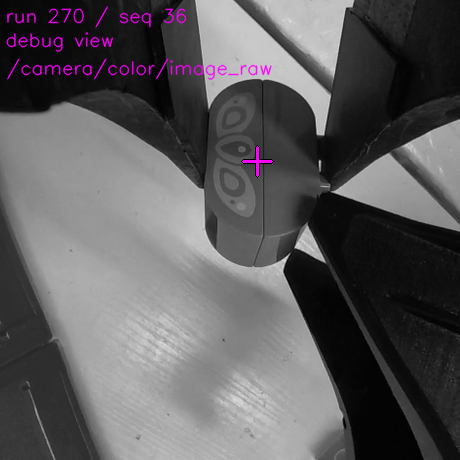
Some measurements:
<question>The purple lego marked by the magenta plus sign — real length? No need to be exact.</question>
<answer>7 cm</answer>
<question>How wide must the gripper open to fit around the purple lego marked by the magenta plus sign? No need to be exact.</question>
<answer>4 cm</answer>
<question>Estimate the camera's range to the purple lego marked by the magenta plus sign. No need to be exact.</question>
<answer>13 cm</answer>
